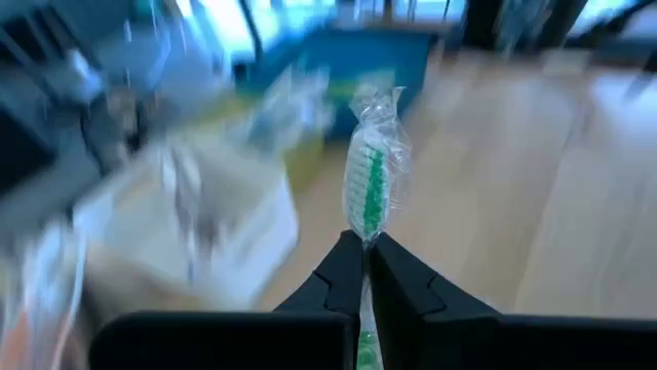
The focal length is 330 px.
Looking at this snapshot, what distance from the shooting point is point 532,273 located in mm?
279

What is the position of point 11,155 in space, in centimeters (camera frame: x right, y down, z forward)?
(-222.9, -22.9, 229.4)

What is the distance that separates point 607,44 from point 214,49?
11.985ft

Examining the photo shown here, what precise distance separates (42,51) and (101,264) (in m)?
3.552

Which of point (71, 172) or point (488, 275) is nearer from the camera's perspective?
point (488, 275)

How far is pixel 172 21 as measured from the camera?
3763 millimetres

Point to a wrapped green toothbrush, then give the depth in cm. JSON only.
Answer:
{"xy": [374, 169], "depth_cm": 9.6}

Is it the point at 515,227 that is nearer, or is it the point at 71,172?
the point at 515,227

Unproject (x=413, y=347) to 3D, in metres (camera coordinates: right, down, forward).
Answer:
(0.015, 0.030, 0.062)

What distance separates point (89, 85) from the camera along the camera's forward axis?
10.108ft

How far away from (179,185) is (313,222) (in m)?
0.152

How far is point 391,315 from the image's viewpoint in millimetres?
74

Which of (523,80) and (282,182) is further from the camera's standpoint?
(523,80)

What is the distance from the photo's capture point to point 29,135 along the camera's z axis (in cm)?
235.2

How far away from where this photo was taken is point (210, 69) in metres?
3.137

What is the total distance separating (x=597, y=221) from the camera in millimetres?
302

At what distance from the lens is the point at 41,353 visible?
25.3 centimetres

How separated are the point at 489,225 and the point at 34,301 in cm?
40.1
